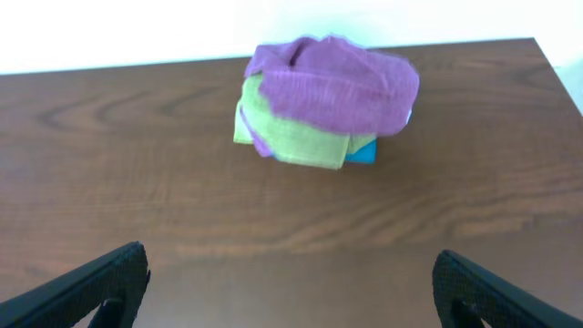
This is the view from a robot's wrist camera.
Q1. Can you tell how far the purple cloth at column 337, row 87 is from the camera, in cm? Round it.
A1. Roughly 32 centimeters from the viewpoint.

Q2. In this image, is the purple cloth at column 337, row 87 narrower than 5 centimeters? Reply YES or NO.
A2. NO

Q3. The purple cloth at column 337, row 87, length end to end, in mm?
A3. close to 201 millimeters

